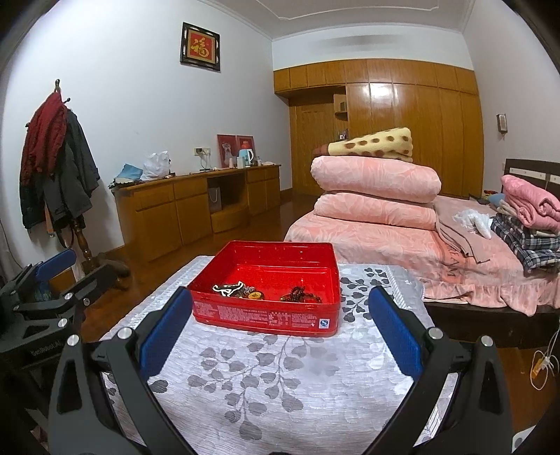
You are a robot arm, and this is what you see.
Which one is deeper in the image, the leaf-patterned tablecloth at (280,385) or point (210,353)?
Point (210,353)
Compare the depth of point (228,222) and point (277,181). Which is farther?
Point (277,181)
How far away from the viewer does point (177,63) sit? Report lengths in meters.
Approx. 1.7 m
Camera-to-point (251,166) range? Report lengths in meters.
Approx. 2.6 m
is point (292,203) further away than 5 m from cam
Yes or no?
No
